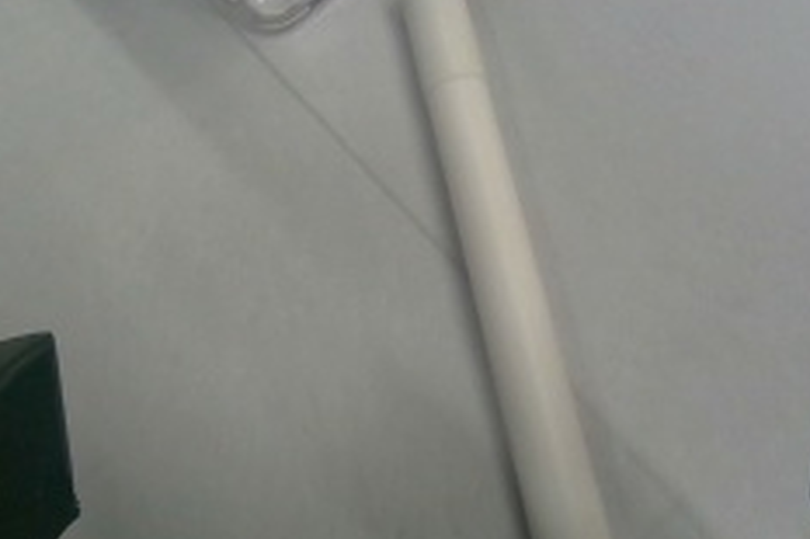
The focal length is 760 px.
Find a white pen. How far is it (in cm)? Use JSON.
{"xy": [516, 314], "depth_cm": 13.5}
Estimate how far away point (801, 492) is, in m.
0.135
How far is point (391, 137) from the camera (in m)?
0.154
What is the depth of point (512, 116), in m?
0.155
